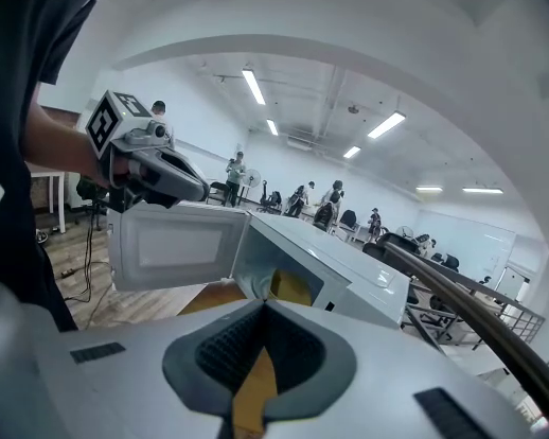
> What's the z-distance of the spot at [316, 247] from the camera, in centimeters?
37.1 centimeters
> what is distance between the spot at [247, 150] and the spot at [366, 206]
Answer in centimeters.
472.8 centimeters
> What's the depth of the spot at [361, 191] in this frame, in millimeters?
5264 millimeters
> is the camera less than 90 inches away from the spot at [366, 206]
no
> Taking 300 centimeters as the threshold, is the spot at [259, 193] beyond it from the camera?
yes
